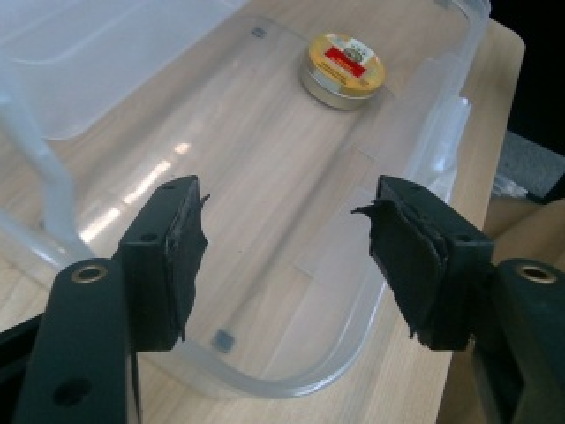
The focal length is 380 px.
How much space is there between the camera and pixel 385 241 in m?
0.105

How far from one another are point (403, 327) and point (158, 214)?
20.8 centimetres

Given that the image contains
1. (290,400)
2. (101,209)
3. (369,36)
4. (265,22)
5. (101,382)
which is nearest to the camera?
(101,382)

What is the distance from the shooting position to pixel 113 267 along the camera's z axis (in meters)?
0.073

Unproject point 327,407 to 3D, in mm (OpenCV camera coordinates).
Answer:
(25, 108, 213)

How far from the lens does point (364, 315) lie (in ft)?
0.809

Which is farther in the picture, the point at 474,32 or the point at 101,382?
the point at 474,32

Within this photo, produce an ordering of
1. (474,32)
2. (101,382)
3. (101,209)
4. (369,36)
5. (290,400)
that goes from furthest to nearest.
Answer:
(369,36), (474,32), (101,209), (290,400), (101,382)

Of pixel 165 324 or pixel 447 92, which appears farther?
pixel 447 92

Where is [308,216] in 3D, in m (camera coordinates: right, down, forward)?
(0.017, 0.003, 0.270)

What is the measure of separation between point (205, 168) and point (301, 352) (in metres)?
0.135

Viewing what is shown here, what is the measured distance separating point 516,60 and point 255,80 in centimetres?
33.0

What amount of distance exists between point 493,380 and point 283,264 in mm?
181

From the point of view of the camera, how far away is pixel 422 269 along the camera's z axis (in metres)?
0.087

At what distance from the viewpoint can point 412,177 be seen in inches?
7.41

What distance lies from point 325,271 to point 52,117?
211 mm

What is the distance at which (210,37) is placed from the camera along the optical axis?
0.333 metres

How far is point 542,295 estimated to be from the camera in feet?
0.221

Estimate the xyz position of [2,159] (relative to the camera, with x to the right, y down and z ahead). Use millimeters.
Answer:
(-173, -32, 226)

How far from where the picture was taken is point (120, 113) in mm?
267

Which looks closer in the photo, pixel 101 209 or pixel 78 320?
pixel 78 320

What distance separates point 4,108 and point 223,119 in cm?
20.6

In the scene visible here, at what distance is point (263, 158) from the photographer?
28.4cm
